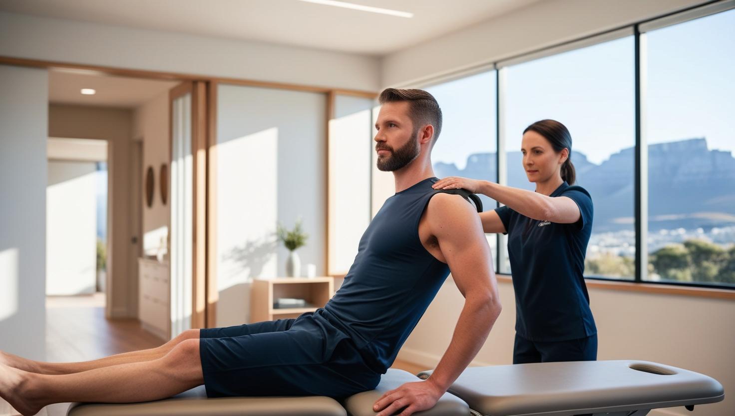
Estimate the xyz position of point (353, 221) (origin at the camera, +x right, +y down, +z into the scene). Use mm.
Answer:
(-116, 112, 5461)

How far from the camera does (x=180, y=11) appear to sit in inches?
170

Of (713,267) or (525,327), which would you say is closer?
(525,327)

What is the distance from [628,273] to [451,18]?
1985 millimetres

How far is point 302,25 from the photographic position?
15.2 ft

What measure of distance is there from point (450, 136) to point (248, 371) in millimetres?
3710

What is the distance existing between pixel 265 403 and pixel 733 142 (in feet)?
9.06

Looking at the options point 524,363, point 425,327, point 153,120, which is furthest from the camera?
point 153,120

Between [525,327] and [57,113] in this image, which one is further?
[57,113]

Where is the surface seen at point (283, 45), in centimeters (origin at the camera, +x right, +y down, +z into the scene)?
(-65, -125, 516)

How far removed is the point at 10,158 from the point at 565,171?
360cm

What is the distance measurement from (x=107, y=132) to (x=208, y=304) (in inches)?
147

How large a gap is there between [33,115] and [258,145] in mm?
1552

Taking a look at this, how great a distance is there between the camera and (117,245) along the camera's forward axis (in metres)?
7.71

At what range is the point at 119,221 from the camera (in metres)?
7.75

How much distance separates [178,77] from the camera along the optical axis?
4.83 metres

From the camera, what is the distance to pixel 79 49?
4.49 meters

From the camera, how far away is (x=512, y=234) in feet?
7.48

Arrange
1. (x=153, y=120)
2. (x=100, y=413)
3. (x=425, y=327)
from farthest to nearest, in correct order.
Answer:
(x=153, y=120) → (x=425, y=327) → (x=100, y=413)

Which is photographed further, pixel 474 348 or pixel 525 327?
pixel 525 327

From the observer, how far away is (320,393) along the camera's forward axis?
1.64 m

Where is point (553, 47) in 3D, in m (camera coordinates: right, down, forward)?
(1.14, -0.98, 4.11)

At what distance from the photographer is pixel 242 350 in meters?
1.60
